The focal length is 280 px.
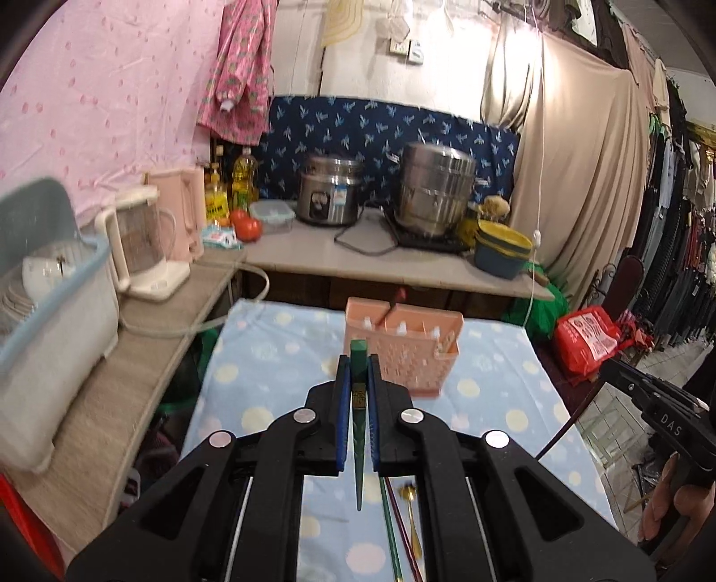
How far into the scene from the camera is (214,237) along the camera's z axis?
725 mm

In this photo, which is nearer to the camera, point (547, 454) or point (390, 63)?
point (547, 454)

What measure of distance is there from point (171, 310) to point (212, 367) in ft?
0.492

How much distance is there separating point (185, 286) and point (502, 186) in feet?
4.210

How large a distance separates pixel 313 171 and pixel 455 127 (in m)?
0.692

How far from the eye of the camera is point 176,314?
0.450 metres

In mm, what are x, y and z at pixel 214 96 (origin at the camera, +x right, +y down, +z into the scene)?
(-535, -720, 731)

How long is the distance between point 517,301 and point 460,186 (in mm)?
517

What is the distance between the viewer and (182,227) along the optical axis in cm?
55.5

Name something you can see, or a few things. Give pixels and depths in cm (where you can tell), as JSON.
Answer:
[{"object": "green chopstick", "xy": [358, 430]}, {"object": "dish rack", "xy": [49, 278]}, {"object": "pink slotted utensil holder", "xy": [405, 347], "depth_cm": 39.0}, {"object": "gold spoon", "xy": [412, 515], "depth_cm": 27.0}, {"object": "dotted blue tablecloth", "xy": [269, 358], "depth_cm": 48.7}]

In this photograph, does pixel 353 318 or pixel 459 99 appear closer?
pixel 353 318

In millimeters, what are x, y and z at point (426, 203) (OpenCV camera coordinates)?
(227, -292, 872)

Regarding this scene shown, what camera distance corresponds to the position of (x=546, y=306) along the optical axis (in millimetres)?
955

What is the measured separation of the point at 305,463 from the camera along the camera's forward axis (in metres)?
0.060

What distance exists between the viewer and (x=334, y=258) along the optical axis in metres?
0.801

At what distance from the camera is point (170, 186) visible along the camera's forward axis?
0.491 metres

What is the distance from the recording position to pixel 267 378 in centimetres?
44.5

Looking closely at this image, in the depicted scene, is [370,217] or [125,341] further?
[370,217]
